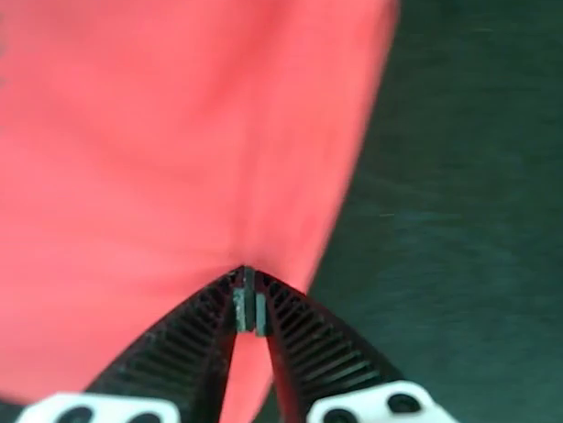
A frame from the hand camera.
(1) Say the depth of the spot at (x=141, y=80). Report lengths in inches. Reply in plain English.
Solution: The distance between the lens and the spot at (x=141, y=80) is 4.7 inches.
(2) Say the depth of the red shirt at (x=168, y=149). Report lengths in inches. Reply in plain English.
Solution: The distance between the lens and the red shirt at (x=168, y=149) is 4.9 inches.
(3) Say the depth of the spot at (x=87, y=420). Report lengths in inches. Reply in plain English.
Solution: The distance between the lens and the spot at (x=87, y=420) is 2.9 inches.
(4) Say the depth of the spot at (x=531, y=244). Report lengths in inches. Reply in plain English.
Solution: The distance between the lens and the spot at (x=531, y=244) is 5.7 inches.
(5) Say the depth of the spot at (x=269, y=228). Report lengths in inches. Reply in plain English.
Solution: The distance between the lens and the spot at (x=269, y=228) is 5.2 inches.
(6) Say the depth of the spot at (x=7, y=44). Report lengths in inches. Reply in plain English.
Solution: The distance between the lens and the spot at (x=7, y=44) is 4.6 inches.
